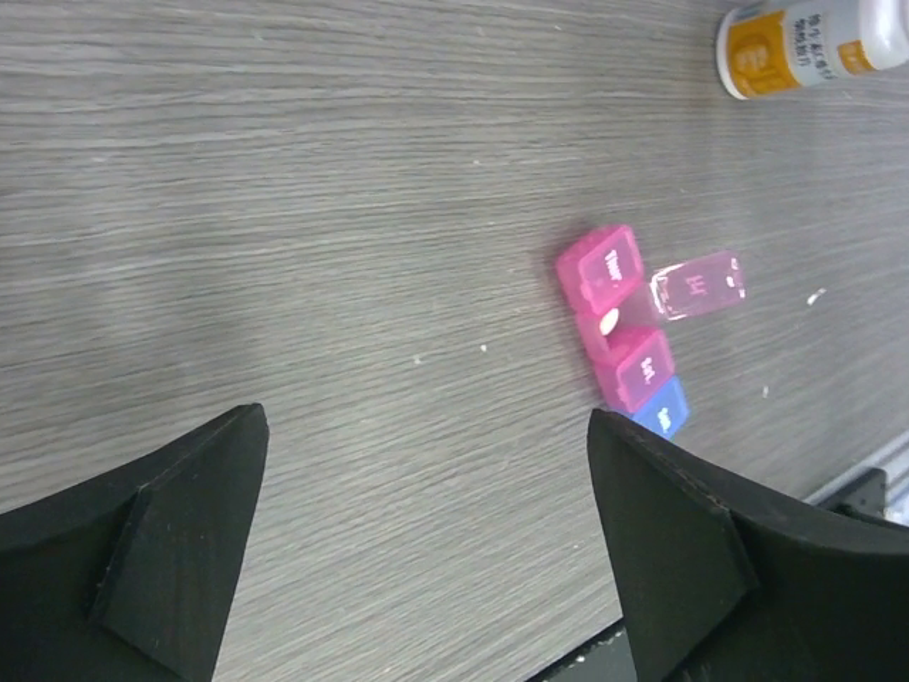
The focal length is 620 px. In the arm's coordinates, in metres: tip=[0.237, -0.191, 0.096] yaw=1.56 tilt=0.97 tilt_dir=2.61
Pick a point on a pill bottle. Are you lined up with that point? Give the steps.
Pill bottle: at (793, 43)
Spot straight below the gripper: (287, 379)
Gap right in the picture ~ 0.249 m
Gap up in the picture ~ 0.157 m
Picture right, in the arm's axes = (cos(yaw), sin(yaw)) = (cos(1.56), sin(1.56)) = (0.011, 1.000)
Picture up, in the arm's axes = (-sin(yaw), cos(yaw)) = (-1.000, 0.011)
Move = gap right * picture right + gap up * picture up = 0.249 * (0.011, 1.000) + 0.157 * (-1.000, 0.011) = (-0.154, 0.251) m
Target = tip + move = (0.237, -0.191) + (-0.154, 0.251) = (0.083, 0.060) m
Length of the move = sqrt((-0.154)**2 + 0.251**2) = 0.294 m
Lined up (within 0.02 m)? 0.294 >= 0.02, so no
